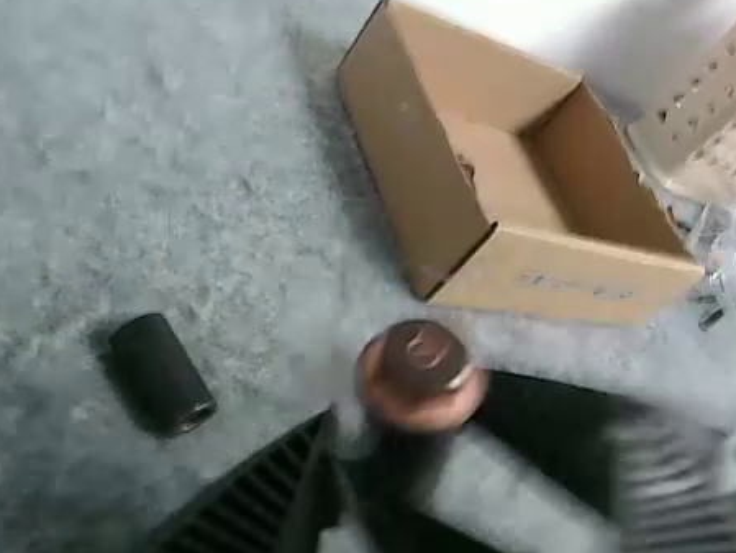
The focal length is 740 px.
To grasp the loose black sleeve, what opening width is needed?
=> Somewhere near 2.2 centimetres.
Between the cardboard box and the loose black sleeve, what's closest to the camera?
=> The loose black sleeve sits closer.
What is the longest dimension of the loose black sleeve?
=> 3.6 centimetres end to end.
So how far is the loose black sleeve at column 161, row 370 from the cardboard box at column 399, row 138?
=> It comes to 17.1 centimetres.
